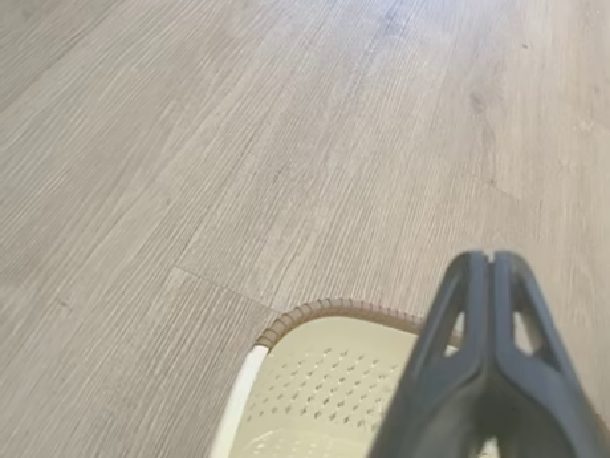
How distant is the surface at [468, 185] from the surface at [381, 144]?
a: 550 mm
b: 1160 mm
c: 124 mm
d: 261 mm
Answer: c: 124 mm
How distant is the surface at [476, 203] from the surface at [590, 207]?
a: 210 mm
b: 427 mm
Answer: a: 210 mm
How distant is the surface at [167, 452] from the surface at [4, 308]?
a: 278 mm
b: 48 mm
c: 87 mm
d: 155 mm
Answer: d: 155 mm
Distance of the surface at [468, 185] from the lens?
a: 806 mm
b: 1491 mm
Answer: a: 806 mm
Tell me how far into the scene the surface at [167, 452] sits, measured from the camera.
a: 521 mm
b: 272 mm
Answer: a: 521 mm
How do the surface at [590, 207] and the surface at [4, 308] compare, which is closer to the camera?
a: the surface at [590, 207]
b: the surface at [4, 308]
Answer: b: the surface at [4, 308]
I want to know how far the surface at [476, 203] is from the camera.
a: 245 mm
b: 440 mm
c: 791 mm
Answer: c: 791 mm
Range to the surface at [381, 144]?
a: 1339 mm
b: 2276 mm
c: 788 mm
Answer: c: 788 mm
